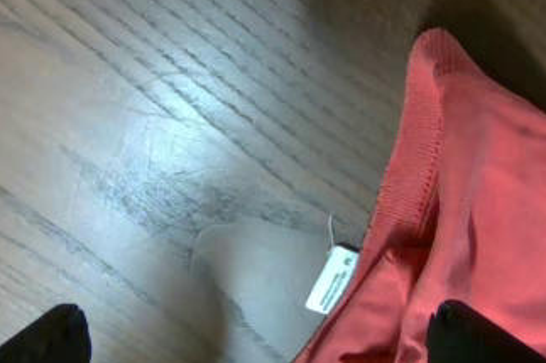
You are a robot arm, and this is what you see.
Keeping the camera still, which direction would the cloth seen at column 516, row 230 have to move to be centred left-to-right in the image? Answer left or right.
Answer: left
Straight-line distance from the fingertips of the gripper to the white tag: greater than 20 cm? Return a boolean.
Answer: false
